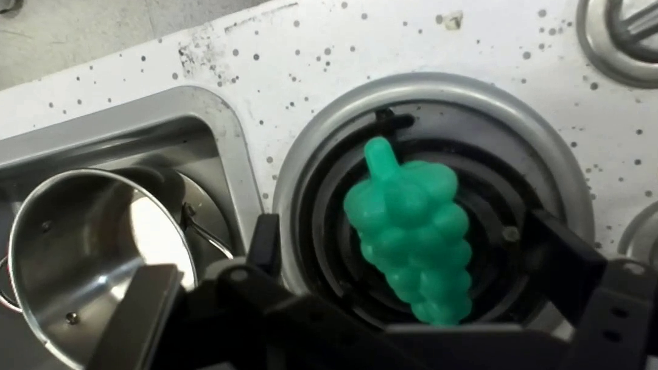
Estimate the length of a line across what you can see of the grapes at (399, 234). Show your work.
Physical span ≈ 4.5 cm
Opposite edges: (359, 246), (468, 216)
Apparent span = √((468 − 359)² + (246 − 216)²) = 113 px
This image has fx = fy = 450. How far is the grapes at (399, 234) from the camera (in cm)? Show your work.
Depth = focal length × physical span / apparent span = 450 × 4.5 / 113 = 17.9 cm
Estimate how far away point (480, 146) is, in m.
0.186
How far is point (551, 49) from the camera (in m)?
0.185
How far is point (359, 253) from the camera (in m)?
0.207
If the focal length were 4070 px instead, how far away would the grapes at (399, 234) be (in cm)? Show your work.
Depth = focal length × physical span / apparent span = 4070 × 4.5 / 113 = 162.1 cm
